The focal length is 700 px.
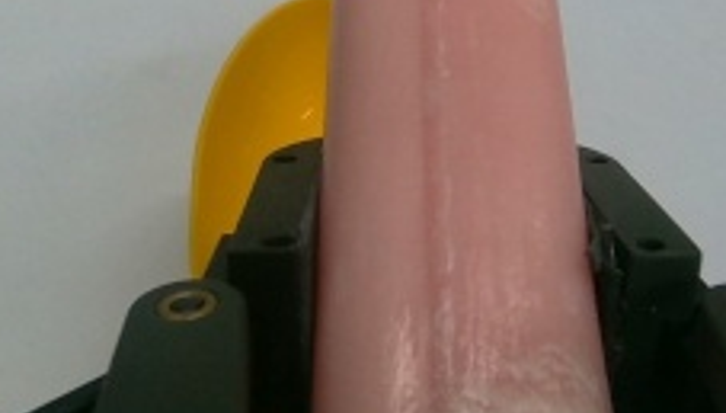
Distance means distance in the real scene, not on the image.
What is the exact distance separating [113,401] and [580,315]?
4.9 centimetres

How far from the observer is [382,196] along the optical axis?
83 mm

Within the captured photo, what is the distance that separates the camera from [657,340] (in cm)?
7.9

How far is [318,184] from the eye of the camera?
10.0 cm

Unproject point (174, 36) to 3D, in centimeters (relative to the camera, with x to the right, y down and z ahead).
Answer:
(-5.7, -5.1, 21.2)

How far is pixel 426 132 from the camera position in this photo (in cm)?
8.4

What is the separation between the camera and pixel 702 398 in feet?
0.240

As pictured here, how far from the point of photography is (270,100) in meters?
0.155

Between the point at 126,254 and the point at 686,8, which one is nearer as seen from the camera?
the point at 126,254

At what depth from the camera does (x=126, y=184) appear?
191 millimetres

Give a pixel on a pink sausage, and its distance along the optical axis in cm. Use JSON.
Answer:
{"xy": [455, 228], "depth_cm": 7.9}

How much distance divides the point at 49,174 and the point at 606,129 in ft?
0.526

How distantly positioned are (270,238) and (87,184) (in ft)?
0.409

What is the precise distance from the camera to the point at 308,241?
0.280ft

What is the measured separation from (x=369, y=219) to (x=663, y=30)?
187mm

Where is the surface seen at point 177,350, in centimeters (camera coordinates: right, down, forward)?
(-1.8, 1.4, 7.0)

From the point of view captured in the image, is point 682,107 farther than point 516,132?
Yes

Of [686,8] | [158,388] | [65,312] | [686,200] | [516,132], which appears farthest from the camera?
[686,8]
